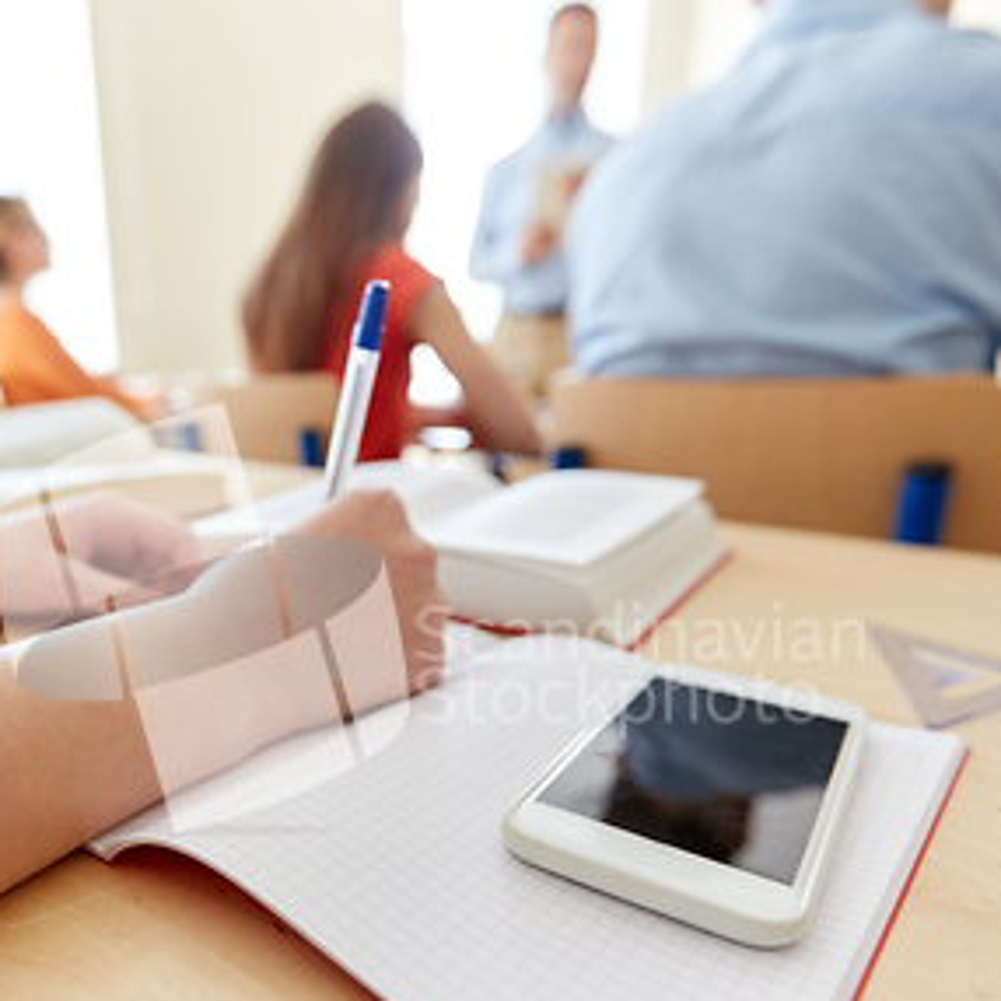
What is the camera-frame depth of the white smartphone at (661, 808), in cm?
29.3
